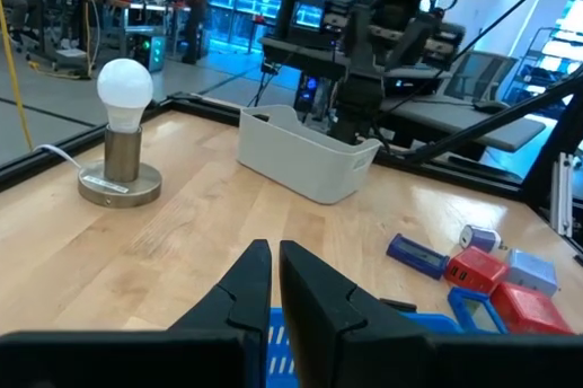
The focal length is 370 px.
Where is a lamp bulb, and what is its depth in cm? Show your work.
Location: (125, 85)
Opposite edges: (125, 59), (125, 132)
Span in the image = 132 - 59 = 73 px
Actual span: about 7.8 cm
Distance = focal length * actual span / span in the image = 370 * 7.8 / 73 = 39.5 cm
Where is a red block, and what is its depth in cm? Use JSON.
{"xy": [523, 305], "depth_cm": 34.2}
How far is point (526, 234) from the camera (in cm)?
56.9
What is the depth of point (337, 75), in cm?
106.5
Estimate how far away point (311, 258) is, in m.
0.091
